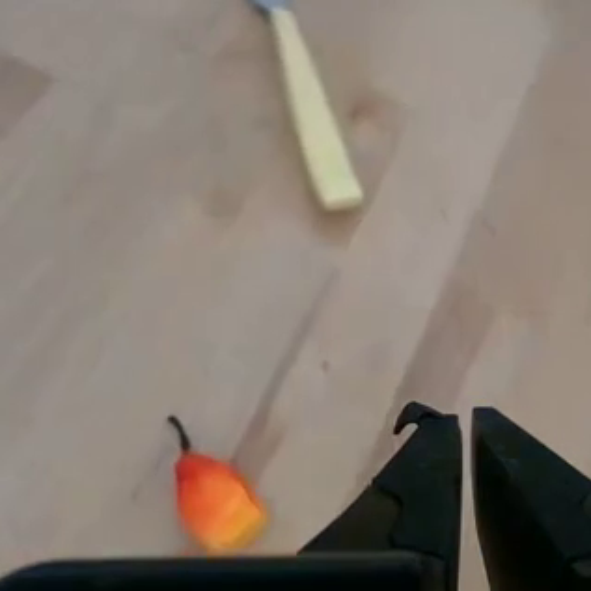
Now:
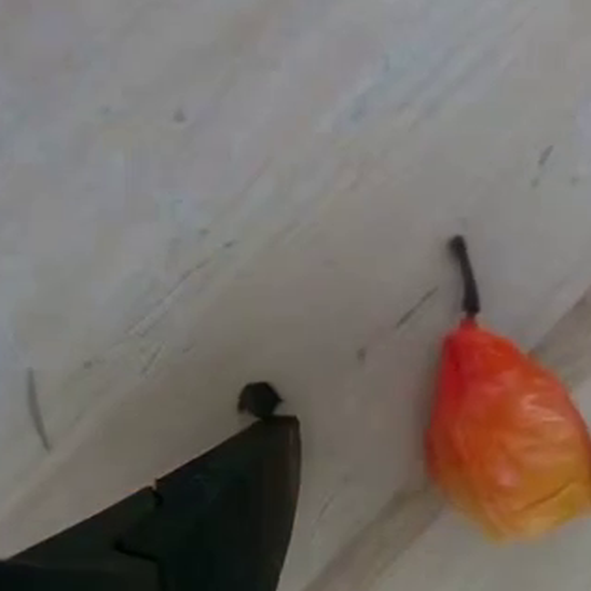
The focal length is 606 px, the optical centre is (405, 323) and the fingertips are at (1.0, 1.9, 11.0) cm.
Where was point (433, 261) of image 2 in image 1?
[163, 430]
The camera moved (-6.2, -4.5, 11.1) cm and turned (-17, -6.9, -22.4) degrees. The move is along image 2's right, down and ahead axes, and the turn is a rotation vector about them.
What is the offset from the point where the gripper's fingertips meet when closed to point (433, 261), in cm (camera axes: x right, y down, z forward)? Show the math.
In image 1: (163, 430)
Lens distortion: small
Without the rotation = (163, 430) rotated by (17, 6.9, 22.4) degrees = (253, 168)
Shift in x = 253 - 433 = -180 px
Pixels from centre = 253 - 405 = -152 px
Depth = (focal length · move right - pixels from centre · move ahead) / shift = (606 · (-6.2) - (-152) · 11.1) / (-180) = (-3757.2 - (-1687.2)) / (-180) = -2070 / (-180) = 11.5 cm
Right of the camera = (x - centre x) · depth / focal length = (433 - 405) · 11.5 / 606 = 0.5 cm
Down from the camera = (y - centre y) · depth / focal length = (261 - 323) · 11.5 / 606 = -1.2 cm
Offset = (right, down, depth) - fingertips = (0.5, -1.2, 11.5) - (1.0, 1.9, 11.0) = (-0.5, -3.1, 0.5) cm
Between the fingers? no
